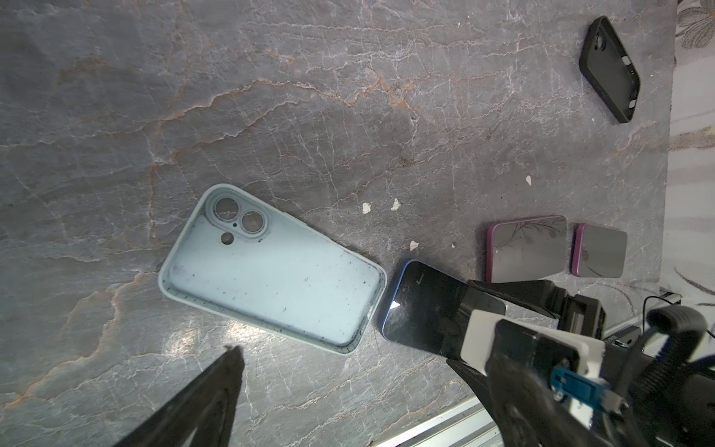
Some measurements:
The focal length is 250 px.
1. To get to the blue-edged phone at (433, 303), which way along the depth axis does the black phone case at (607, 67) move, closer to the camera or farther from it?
closer
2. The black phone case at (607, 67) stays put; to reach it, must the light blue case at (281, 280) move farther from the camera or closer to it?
farther
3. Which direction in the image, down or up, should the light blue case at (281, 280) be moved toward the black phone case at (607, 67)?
up
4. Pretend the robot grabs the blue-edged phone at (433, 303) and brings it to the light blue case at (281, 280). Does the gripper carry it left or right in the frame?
left
